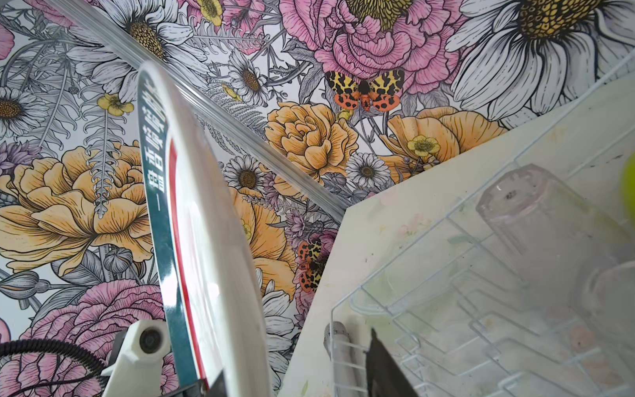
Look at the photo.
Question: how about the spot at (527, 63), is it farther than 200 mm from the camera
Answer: yes

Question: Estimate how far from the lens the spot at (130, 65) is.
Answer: ~680 mm

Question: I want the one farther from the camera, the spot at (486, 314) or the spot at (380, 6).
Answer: the spot at (380, 6)

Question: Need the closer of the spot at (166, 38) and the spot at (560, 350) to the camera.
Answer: the spot at (560, 350)

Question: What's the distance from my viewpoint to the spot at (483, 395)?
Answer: ~279 mm

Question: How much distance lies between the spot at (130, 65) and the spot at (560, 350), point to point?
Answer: ~952 mm

